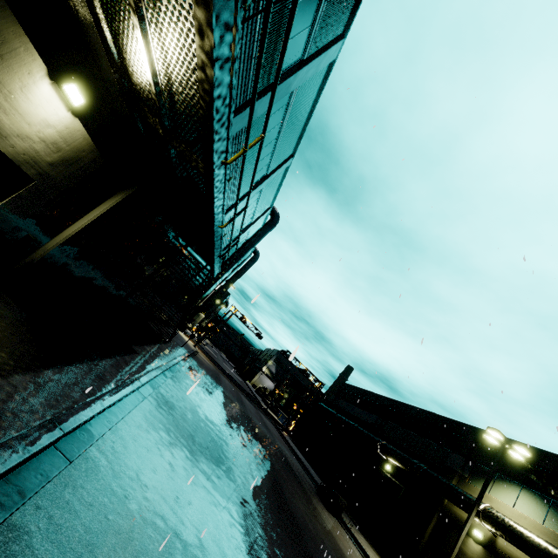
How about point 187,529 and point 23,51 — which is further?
point 187,529

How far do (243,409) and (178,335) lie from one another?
1215 centimetres

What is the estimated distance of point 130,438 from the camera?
257 inches

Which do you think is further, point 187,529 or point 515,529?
point 515,529

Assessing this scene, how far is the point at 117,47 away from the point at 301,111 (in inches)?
446

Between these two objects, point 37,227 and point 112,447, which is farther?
point 37,227

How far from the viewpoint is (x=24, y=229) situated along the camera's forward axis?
672 centimetres

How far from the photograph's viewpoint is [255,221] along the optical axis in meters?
26.3

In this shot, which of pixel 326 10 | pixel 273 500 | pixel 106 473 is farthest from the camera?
pixel 273 500

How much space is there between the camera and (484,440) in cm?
1939

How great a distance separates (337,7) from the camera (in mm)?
9961

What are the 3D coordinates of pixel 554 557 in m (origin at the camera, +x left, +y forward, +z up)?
(-11.92, 12.09, -12.07)

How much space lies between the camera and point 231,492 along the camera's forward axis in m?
8.58

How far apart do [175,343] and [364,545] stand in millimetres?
19546

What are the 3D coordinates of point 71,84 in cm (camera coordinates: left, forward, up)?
(373, 502, 351)

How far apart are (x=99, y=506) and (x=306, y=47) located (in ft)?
46.5

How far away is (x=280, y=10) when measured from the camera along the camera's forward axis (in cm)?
781

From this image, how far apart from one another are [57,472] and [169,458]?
372 centimetres

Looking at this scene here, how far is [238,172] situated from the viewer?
14359 millimetres

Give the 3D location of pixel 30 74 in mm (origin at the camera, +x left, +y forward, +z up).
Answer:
(4018, 4504, 3301)

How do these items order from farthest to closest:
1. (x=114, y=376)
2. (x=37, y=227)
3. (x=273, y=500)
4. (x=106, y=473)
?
(x=273, y=500) → (x=114, y=376) → (x=37, y=227) → (x=106, y=473)

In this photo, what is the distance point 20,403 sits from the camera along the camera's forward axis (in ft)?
13.9

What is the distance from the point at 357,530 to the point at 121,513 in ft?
73.8
